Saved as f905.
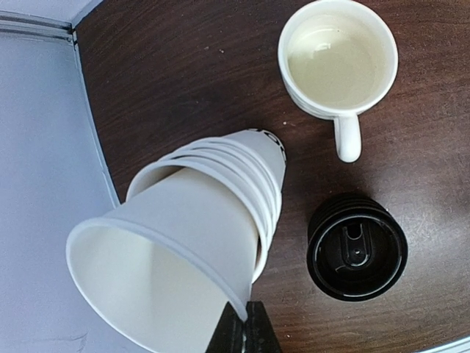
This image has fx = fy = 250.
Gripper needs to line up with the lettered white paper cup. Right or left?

left

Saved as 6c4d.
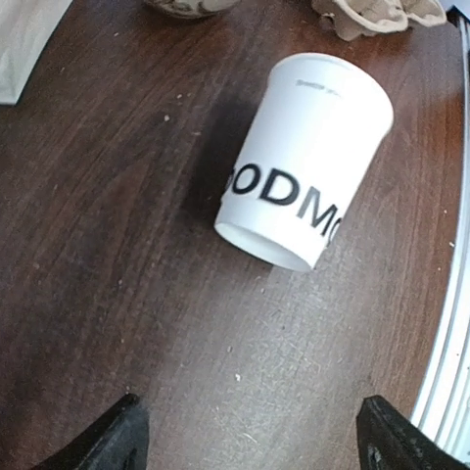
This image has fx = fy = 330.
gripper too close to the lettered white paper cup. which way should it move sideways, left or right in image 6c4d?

left

